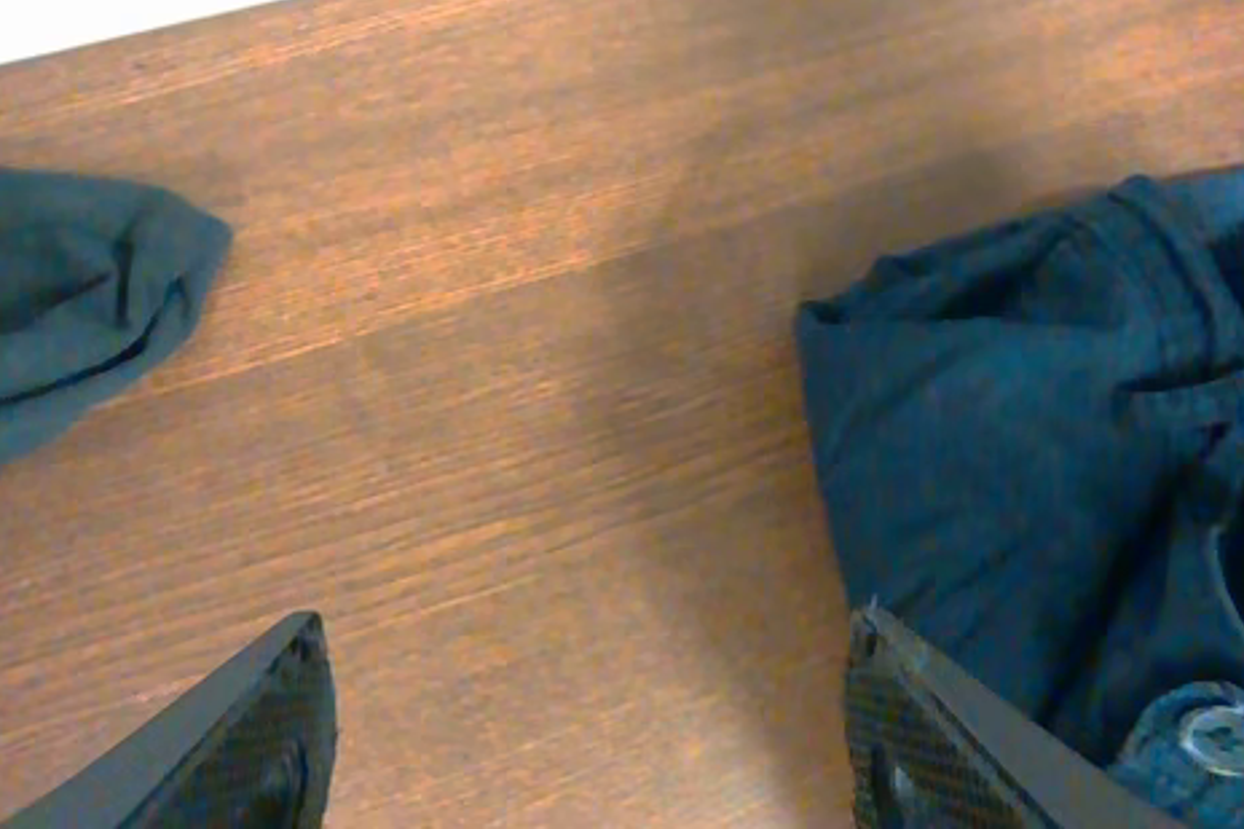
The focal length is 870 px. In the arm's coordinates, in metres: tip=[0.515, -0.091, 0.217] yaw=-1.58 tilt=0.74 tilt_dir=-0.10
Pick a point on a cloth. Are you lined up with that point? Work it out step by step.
Cloth: pixel (1124, 384)
Where the gripper would land if lowered vertically: (536, 614)
Gap right in the picture ≈ 0.159 m
Gap up in the picture ≈ 0.063 m
Picture right, in the arm's axes = (cos(yaw), sin(yaw)) = (cos(-1.58), sin(-1.58)) = (-0.009, -1.000)
Picture up, in the arm's axes = (-sin(yaw), cos(yaw)) = (1.000, -0.009)
Move = gap right × picture right + gap up × picture up = 0.159 × (-0.009, -1.000) + 0.063 × (1.000, -0.009) = (0.062, -0.160) m
Goal = tip + move = (0.515, -0.091) + (0.062, -0.160) = (0.577, -0.251) m
Distance to move = √(0.062² + (-0.160)²) = 0.172 m
Lined up (within 0.02 m)? 0.172 ≥ 0.02, so no
